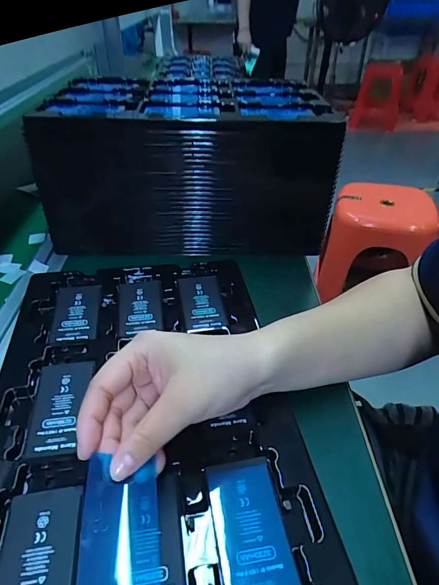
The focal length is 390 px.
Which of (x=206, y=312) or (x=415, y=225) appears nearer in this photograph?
(x=206, y=312)

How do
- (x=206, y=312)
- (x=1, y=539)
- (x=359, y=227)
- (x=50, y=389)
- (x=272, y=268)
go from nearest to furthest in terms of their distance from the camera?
(x=1, y=539), (x=50, y=389), (x=206, y=312), (x=272, y=268), (x=359, y=227)

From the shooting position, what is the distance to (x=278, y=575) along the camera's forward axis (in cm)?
22.1

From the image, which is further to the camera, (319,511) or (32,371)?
(32,371)

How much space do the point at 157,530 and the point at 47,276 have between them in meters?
0.28

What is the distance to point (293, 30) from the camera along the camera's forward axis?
2149mm

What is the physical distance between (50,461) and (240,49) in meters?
2.37

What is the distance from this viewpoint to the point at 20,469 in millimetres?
259

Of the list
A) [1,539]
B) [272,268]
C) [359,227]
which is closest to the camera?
[1,539]

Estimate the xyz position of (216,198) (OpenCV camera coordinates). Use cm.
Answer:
(-0.4, -10.7, 44.5)

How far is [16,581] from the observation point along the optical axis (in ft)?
0.70

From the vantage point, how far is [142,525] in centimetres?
24.0

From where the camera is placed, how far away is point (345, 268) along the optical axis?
3.695 feet

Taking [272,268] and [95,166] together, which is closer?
[95,166]

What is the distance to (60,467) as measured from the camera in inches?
10.57

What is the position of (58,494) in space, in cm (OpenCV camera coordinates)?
(-10.4, 13.1, 25.2)

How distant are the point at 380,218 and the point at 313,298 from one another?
76.0cm

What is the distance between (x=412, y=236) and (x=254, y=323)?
35.82 inches

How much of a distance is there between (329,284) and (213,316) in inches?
32.27

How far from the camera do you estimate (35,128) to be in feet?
1.29

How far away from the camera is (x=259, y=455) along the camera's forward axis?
0.28m

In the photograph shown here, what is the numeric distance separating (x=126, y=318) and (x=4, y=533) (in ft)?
0.63

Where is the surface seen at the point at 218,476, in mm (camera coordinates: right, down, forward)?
(-1, 125, 265)
